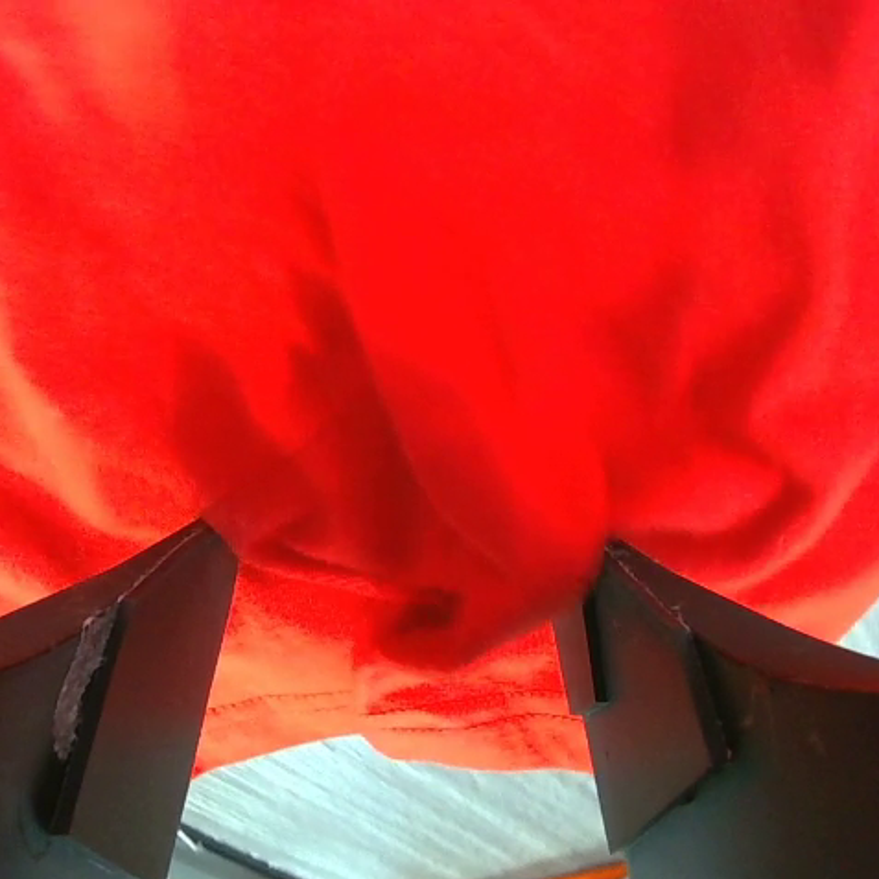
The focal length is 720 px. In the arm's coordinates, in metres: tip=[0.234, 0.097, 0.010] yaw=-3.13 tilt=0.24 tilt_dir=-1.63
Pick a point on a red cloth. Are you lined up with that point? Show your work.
Red cloth: pixel (437, 295)
Going straight down, the gripper lands at: (387, 528)
Offset right in the image ≈ 0.009 m
Offset up in the image ≈ 0.055 m
Image right, in the arm's axes = (cos(yaw), sin(yaw)) = (cos(-3.13), sin(-3.13)) = (-1.000, -0.012)
Image up, in the arm's axes = (-sin(yaw), cos(yaw)) = (0.012, -1.000)
Move = offset right × image right + offset up × image up = 0.009 × (-1.000, -0.012) + 0.055 × (0.012, -1.000) = (-0.008, -0.055) m
New position = tip + move = (0.234, 0.097) + (-0.008, -0.055) = (0.226, 0.042) m
Length of the move = √((-0.008)² + (-0.055)²) = 0.056 m
Lined up (within 0.02 m)? 0.056 ≥ 0.02, so no
